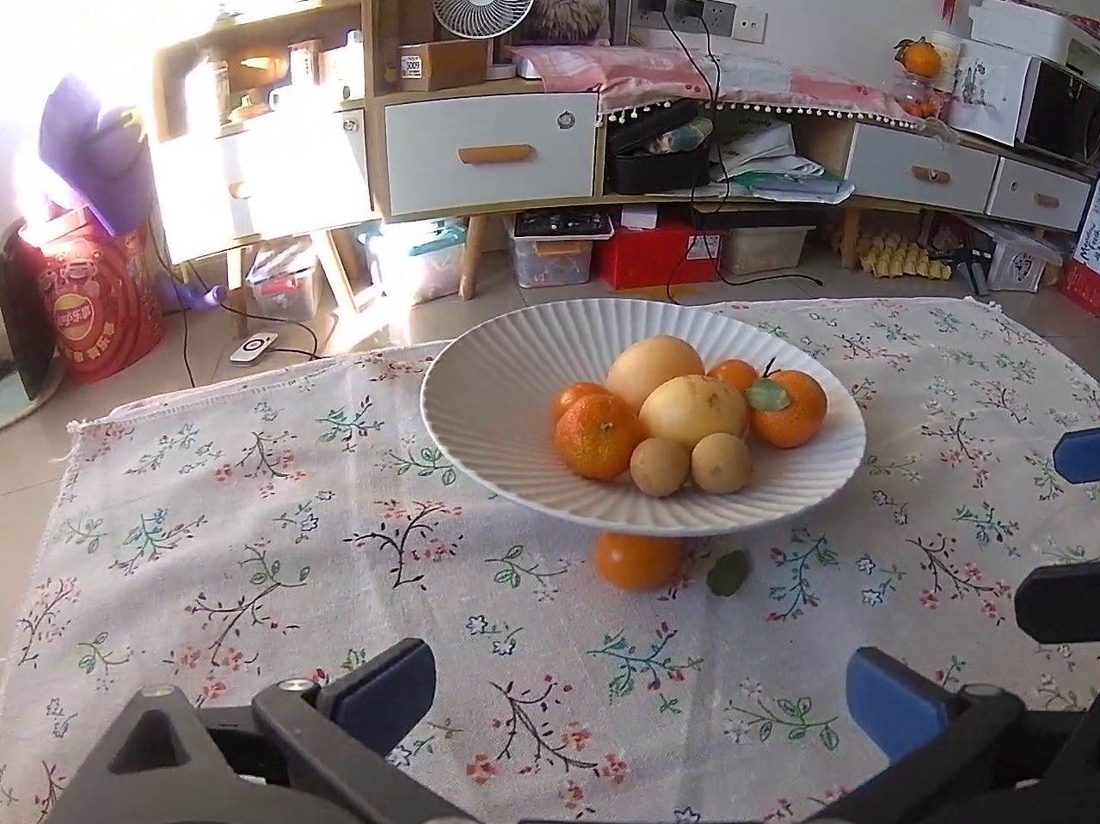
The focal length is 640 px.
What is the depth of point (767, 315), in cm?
46.0
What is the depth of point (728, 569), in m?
0.28
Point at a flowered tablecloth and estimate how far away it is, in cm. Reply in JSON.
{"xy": [231, 567], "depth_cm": 24.4}
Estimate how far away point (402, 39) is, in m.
0.84
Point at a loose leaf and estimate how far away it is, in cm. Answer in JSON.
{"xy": [730, 573], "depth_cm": 27.7}
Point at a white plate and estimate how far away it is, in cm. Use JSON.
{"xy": [489, 438], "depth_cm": 28.1}
